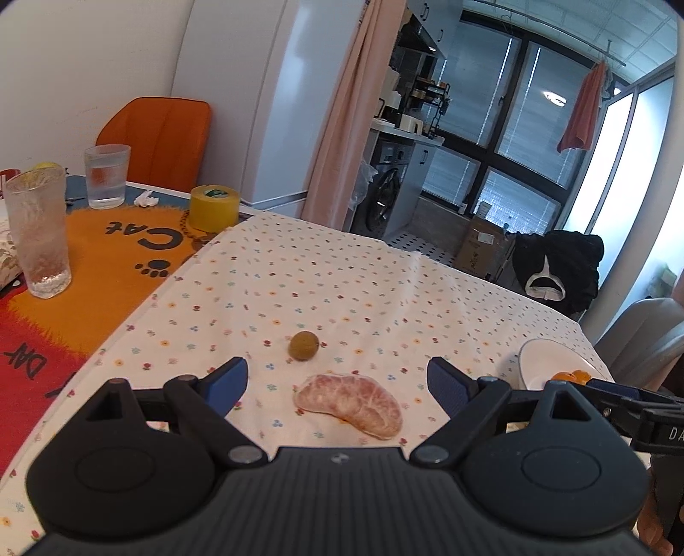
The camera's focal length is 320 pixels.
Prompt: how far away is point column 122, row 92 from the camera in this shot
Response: ~765 mm

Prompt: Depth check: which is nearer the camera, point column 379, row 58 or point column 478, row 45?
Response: point column 379, row 58

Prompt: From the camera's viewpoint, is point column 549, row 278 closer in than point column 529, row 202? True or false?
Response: true

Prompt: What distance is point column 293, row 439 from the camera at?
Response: ~212 mm

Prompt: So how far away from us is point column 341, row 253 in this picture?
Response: ~489 mm

